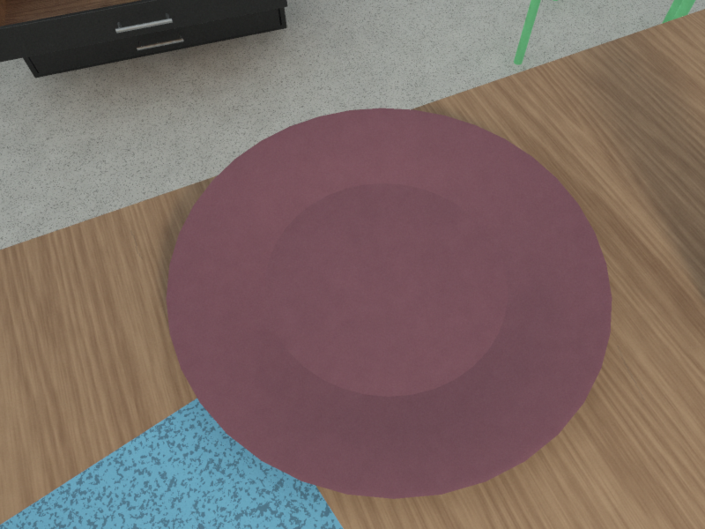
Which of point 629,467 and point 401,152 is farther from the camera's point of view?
point 401,152

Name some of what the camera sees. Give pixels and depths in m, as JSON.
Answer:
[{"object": "plate", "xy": [389, 302], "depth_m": 0.339}]

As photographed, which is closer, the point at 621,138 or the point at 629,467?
the point at 629,467

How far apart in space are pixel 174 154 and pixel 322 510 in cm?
153.2

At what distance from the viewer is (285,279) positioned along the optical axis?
348 mm

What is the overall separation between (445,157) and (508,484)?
0.211m

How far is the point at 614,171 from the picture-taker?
1.291 feet

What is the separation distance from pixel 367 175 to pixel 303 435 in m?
0.183

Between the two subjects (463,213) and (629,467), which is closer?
(629,467)

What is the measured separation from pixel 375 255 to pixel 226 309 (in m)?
0.098

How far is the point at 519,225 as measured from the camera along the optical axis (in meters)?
0.359

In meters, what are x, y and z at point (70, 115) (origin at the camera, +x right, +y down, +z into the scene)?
(-0.877, -0.461, 1.745)

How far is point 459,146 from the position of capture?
0.387m

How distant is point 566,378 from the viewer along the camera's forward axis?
299 mm

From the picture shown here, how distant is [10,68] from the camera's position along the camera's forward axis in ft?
6.106

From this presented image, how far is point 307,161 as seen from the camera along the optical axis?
386 millimetres

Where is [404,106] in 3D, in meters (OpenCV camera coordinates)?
(0.163, -0.492, 1.746)

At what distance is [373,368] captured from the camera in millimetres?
318
